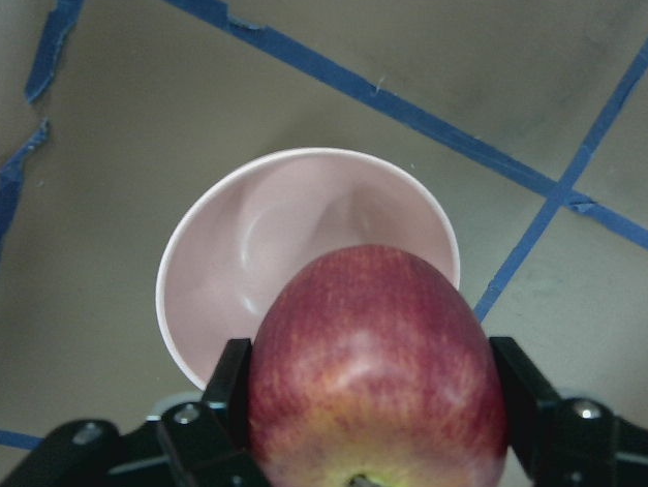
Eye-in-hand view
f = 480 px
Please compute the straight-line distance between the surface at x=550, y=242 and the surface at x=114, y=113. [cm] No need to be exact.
23
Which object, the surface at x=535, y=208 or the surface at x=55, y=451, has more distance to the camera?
surface at x=535, y=208
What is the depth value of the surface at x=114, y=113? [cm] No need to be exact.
20
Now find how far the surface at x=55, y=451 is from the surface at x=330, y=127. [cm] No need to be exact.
16
